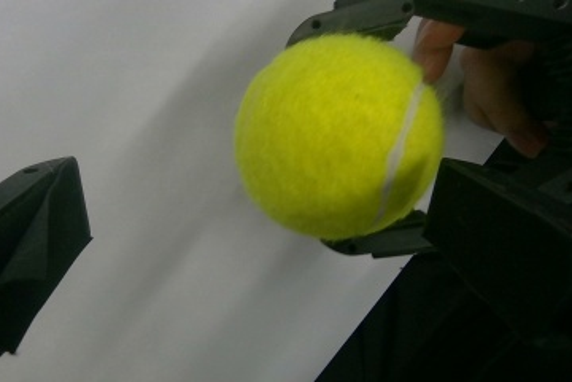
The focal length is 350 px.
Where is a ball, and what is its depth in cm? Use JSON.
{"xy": [337, 134], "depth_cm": 9.4}
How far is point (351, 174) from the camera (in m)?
0.096
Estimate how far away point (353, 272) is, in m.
0.207
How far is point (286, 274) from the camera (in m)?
0.200
